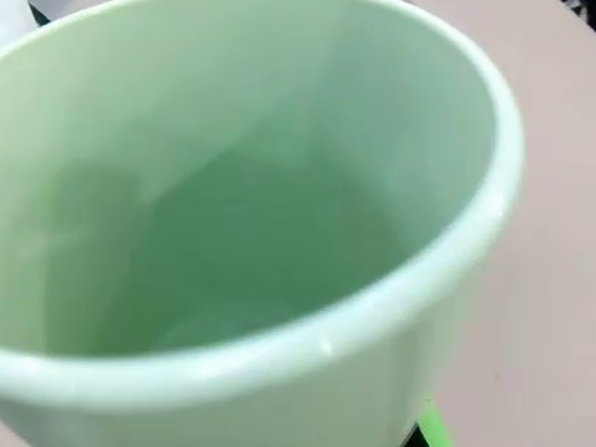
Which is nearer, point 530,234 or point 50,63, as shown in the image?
point 50,63

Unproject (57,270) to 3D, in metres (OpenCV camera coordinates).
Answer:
(-0.052, 0.010, 0.107)

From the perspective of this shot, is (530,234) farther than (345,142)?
Yes

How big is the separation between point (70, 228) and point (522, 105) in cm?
33.2

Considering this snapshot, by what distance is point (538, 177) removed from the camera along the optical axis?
0.294m

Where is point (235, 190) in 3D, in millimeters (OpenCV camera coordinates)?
(-15, -8, 128)

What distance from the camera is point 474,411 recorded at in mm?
193

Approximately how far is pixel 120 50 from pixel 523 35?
0.441m

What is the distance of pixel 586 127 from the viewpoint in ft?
1.087

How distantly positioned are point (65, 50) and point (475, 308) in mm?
198

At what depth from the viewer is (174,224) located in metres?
0.129

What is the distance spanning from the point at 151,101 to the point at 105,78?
0.012 metres

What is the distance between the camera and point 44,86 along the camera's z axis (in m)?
0.094

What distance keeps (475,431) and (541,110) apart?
0.250 metres

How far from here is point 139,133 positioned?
11.3 centimetres

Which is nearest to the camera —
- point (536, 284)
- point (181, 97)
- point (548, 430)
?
point (181, 97)

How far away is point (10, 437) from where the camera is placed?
18.8cm

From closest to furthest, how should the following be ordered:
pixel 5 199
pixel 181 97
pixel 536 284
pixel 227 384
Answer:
pixel 227 384 < pixel 5 199 < pixel 181 97 < pixel 536 284

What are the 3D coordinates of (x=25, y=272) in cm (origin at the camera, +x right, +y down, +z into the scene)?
(-5.4, 1.0, 9.6)

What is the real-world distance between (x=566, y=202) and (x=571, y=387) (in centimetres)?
12.0

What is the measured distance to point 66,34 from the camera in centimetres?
9.4

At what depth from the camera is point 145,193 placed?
121 mm

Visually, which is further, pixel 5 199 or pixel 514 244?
pixel 514 244
